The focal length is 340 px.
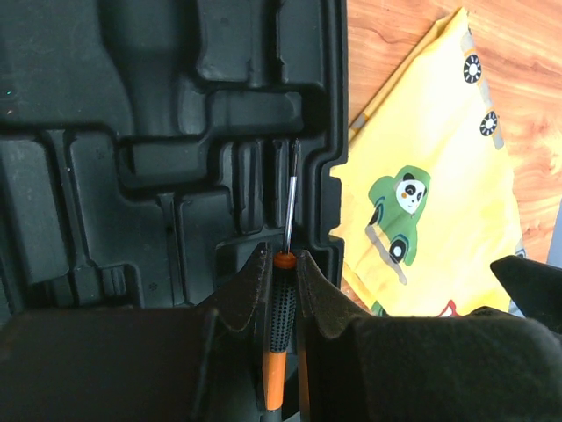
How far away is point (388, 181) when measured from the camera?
0.231 metres

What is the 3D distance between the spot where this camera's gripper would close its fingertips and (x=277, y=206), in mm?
29

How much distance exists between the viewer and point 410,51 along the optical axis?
22.7 cm

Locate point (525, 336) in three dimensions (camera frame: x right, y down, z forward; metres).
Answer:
(0.023, 0.012, 0.032)

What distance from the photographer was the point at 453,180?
0.268 meters

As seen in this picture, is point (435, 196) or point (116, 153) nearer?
point (116, 153)

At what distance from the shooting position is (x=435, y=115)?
9.27 inches

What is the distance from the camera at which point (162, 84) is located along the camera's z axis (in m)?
0.136

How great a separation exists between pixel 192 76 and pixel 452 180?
0.215 m

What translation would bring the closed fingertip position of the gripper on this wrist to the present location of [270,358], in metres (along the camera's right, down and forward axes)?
(-0.006, 0.043, -0.004)

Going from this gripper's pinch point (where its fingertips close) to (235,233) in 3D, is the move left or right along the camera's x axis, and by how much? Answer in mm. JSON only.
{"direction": "left", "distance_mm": 23}

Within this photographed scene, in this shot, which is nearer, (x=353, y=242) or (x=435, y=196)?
(x=353, y=242)

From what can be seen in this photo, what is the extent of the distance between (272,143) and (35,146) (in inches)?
3.56

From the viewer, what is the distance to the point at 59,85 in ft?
0.383

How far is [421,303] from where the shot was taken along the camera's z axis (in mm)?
290

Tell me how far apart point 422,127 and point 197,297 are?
183 millimetres

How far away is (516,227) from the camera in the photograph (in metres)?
0.336

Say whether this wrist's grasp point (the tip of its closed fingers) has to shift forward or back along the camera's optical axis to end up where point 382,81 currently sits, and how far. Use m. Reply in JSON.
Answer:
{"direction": "forward", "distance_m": 0.071}

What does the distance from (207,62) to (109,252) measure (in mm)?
82

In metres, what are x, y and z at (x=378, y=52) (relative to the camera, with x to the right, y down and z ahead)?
(0.058, -0.101, 0.213)

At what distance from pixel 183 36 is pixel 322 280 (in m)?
0.109

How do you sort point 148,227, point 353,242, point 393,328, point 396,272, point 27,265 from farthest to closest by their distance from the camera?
point 396,272 → point 353,242 → point 148,227 → point 27,265 → point 393,328

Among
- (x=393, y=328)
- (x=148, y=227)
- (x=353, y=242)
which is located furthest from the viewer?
(x=353, y=242)

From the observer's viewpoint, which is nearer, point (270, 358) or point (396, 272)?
point (270, 358)

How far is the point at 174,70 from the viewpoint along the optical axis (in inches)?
5.39

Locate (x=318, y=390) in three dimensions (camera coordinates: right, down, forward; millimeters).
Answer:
(6, 32, 61)

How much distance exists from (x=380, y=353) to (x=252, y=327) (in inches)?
1.76
